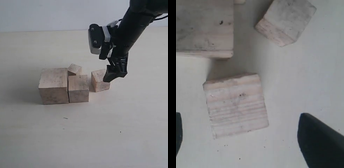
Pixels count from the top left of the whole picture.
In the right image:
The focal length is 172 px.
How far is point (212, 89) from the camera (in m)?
0.149
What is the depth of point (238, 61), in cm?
19.9
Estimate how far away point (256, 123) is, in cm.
15.6
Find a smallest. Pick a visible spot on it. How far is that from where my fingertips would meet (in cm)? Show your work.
Where the fingertips would meet: pixel (239, 123), depth: about 12.0 cm
Smallest: pixel (285, 19), depth: about 16.4 cm
Forward = object depth - fingertip depth = 16.4 - 12.0 = 4.4 cm
Right of the fingertips: about 4.4 cm
Down from the fingertips: about -8.7 cm
Total distance = sqrt(forward^2 + right^2 + down^2) = sqrt(4.4^2 + 4.4^2 + (-8.7)^2) = 10.7 cm
